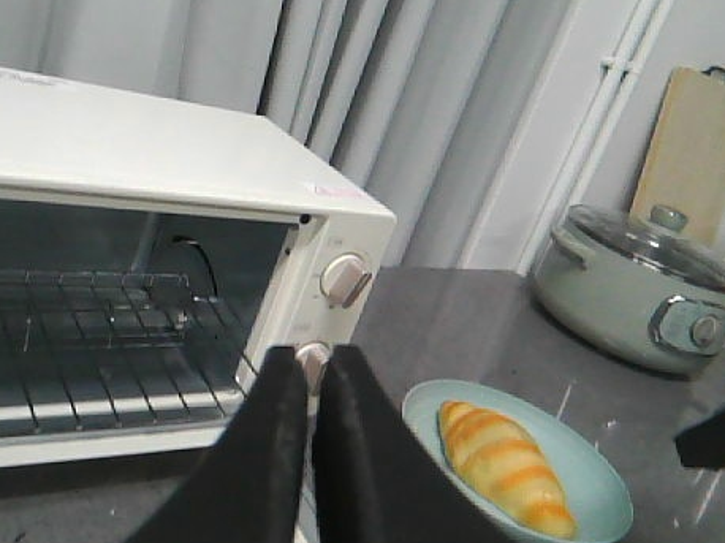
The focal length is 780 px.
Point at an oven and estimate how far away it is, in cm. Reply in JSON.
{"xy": [60, 266], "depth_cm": 61.1}
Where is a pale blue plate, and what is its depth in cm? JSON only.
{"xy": [599, 504], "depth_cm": 67.0}
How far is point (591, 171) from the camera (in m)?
1.15
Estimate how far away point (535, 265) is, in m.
1.18
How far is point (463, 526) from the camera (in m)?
0.07
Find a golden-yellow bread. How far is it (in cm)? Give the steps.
Location: (497, 458)
Endpoints: (443, 403), (574, 534)
Size in the image = √((574 - 443)² + (534 - 403)²) = 185 px
Actual size ≈ 14.8 cm
Distance = focal length · actual size / size in the image = 780 · 14.8 / 185 = 62.4 cm
